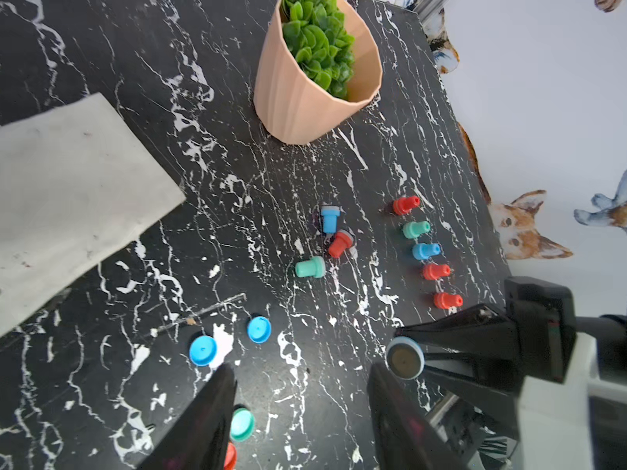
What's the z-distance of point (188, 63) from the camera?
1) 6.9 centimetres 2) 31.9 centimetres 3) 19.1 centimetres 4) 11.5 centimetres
2
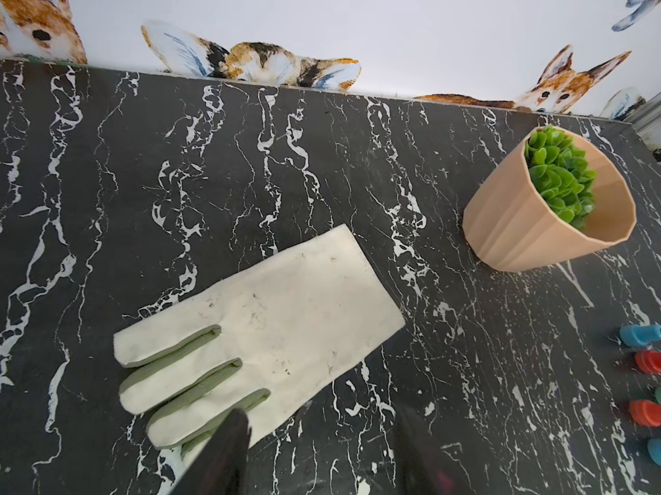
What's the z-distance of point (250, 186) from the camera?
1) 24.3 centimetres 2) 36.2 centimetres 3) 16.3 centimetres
2
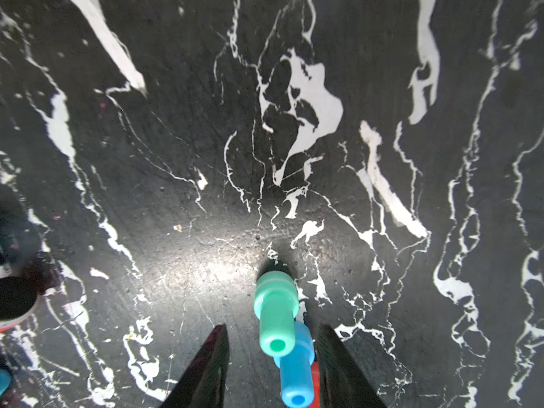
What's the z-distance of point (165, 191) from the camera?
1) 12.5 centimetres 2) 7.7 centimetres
1
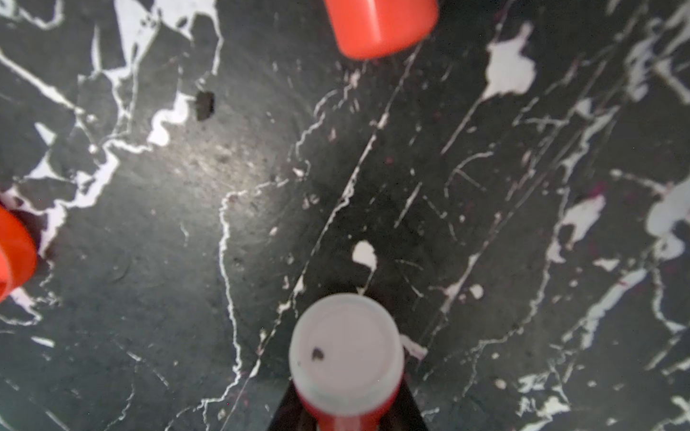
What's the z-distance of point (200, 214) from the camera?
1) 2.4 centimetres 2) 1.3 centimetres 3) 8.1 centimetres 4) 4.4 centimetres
3
